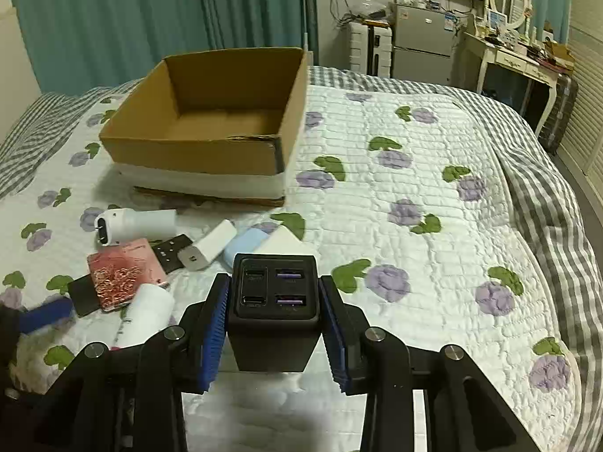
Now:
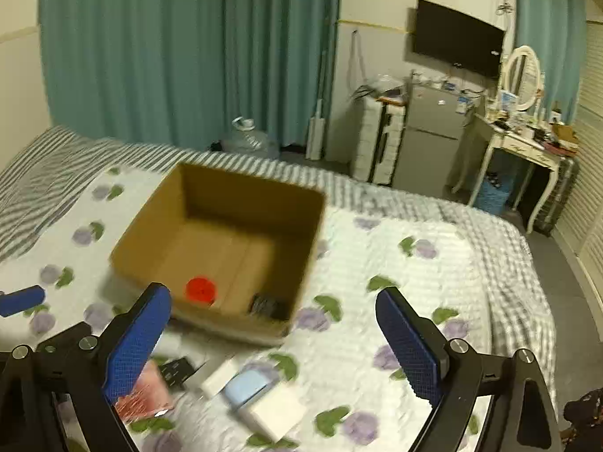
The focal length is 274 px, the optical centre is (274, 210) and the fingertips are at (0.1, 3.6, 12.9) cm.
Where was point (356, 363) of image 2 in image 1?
[369, 218]
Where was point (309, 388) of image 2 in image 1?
[321, 244]
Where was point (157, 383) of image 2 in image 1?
[150, 259]
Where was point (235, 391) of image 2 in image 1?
[236, 248]
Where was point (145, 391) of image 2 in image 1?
[137, 268]
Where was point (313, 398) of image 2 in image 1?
[326, 254]
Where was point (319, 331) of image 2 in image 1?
[323, 189]
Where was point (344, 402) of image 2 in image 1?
[363, 256]
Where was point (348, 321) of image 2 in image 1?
[354, 179]
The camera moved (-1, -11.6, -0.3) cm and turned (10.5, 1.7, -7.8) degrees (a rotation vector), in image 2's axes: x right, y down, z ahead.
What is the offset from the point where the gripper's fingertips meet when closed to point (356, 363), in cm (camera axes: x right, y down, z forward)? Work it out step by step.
Same point in image 1: (369, 218)
Lens distortion: too large to triangulate
Depth by eye ≈ 29.1 cm
Right of the camera ≈ 10.1 cm
Down from the camera ≈ 19.0 cm
Offset = (right, down, depth) - fingertips = (10.1, 19.0, 29.1) - (0.1, 3.6, 12.9) = (10.0, 15.4, 16.2) cm
Between the fingers? no
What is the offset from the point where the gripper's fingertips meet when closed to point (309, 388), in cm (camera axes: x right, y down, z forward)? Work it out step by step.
Same point in image 1: (321, 244)
Lens distortion: too large to triangulate
Depth by eye ≈ 26.4 cm
Right of the camera ≈ 4.0 cm
Down from the camera ≈ 20.4 cm
Offset = (right, down, depth) - fingertips = (4.0, 20.4, 26.4) - (0.1, 3.6, 12.9) = (3.9, 16.8, 13.5) cm
Between the fingers? no
